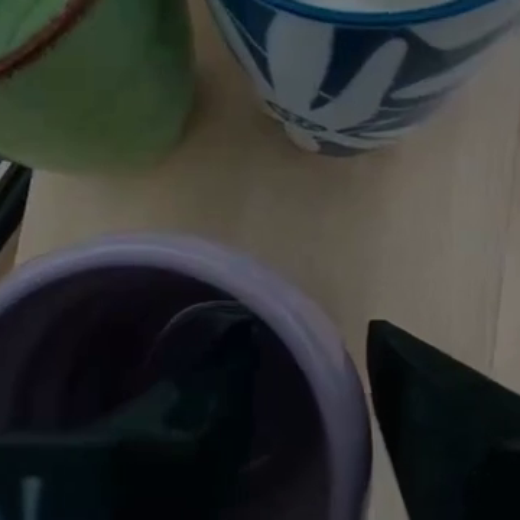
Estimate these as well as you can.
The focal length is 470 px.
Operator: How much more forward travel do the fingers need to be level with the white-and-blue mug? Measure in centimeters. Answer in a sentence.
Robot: Ignoring sideways offset, the white-and-blue mug is ahead of the fingertips along the gripper's axis by 0.8 centimetres.
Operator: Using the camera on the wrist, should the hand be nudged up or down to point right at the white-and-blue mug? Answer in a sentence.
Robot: The gripper, to aim squarely at the white-and-blue mug, must move in the image up.
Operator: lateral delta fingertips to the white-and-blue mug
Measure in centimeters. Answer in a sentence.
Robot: The lateral shift required before the jaws line up with the white-and-blue mug is 0.6 centimetres to the right.
